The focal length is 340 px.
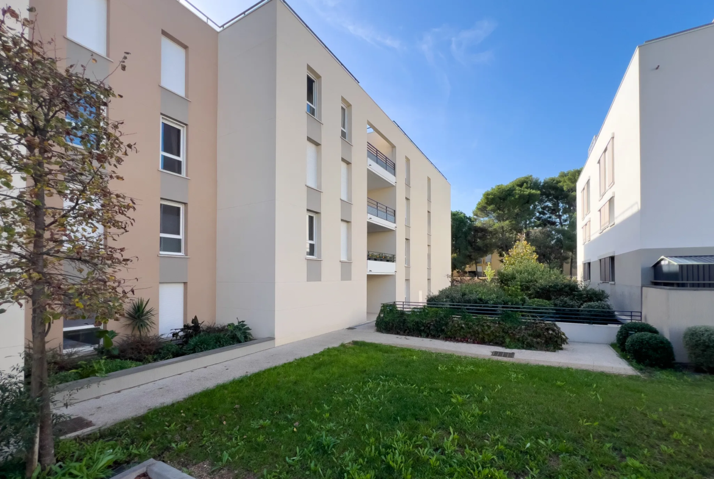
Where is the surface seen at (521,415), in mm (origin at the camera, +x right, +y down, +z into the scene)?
(2210, 2370, 4535)

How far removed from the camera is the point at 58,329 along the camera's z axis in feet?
22.6

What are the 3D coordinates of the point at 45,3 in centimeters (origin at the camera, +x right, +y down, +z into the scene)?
(-647, -490, 700)

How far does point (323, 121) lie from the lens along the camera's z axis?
12.0m

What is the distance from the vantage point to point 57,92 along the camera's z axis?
296 cm

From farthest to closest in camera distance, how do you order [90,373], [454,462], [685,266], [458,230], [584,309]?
[458,230]
[584,309]
[685,266]
[90,373]
[454,462]

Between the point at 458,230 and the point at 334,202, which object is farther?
the point at 458,230

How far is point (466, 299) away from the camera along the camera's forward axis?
12805 millimetres

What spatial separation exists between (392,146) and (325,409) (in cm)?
1519

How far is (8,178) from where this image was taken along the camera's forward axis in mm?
2461

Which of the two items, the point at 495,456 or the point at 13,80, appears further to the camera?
the point at 495,456

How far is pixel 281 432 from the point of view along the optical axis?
416 centimetres

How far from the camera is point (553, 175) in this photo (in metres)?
36.4

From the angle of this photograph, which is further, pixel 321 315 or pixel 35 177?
pixel 321 315

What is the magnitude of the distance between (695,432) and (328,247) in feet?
31.4

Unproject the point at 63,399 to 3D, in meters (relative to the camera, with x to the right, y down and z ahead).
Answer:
(-3.64, 1.99, 4.19)

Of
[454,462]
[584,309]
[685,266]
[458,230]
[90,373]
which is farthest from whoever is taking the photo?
[458,230]

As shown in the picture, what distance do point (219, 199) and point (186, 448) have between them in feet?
26.2

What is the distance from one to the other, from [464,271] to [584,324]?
28643mm

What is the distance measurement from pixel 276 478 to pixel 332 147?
10.8m

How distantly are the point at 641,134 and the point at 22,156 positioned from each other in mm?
14547

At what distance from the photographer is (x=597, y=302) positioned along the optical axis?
1252cm

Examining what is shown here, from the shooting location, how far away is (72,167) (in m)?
3.07
